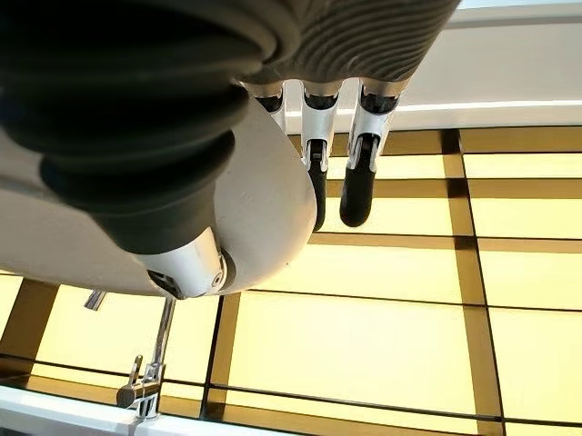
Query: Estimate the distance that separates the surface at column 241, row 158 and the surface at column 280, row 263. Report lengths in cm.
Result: 7.1
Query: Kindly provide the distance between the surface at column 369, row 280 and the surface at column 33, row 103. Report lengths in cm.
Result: 97.6
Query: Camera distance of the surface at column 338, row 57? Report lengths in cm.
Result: 11.7
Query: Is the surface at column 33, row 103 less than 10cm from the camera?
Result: Yes.
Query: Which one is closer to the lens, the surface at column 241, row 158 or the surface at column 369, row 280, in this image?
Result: surface at column 241, row 158
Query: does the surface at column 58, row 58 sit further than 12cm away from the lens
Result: No.
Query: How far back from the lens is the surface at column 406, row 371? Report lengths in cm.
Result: 84.2
